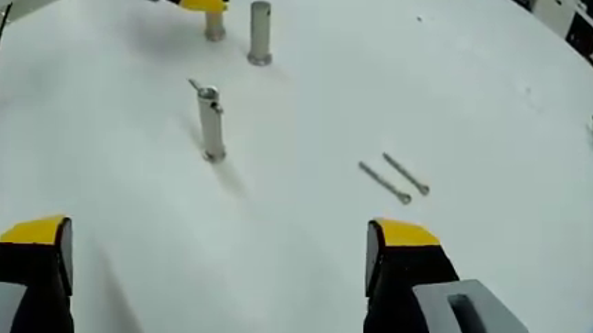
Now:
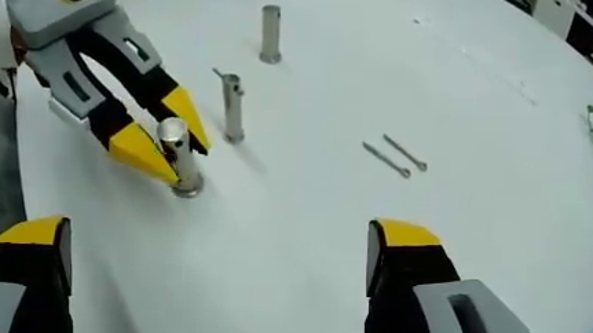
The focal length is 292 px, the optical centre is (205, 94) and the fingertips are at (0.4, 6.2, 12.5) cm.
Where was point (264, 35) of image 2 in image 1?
[253, 34]
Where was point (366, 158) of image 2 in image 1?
[363, 181]
